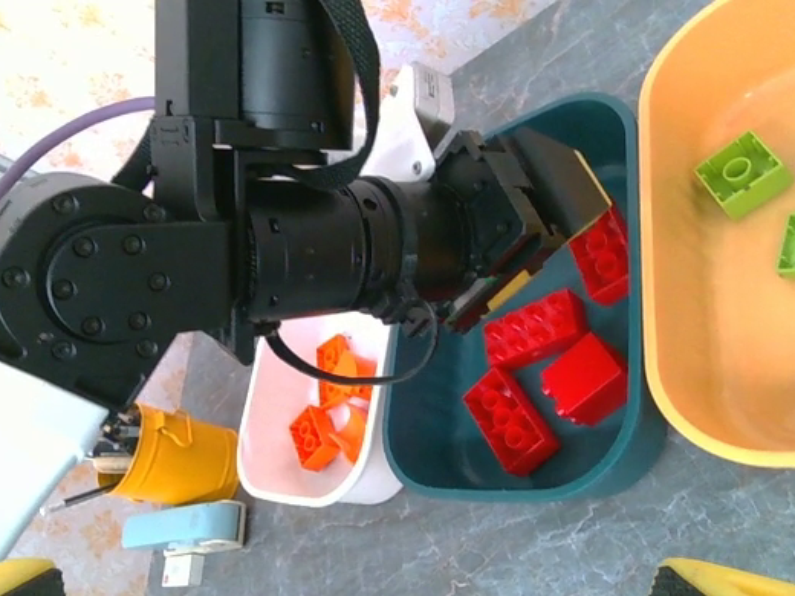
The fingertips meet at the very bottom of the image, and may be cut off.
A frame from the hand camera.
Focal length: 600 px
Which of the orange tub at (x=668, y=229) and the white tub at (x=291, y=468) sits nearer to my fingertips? The orange tub.
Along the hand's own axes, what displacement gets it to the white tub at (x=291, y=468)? Left by 0.054 m, then down by 0.235 m, then forward by 0.354 m.
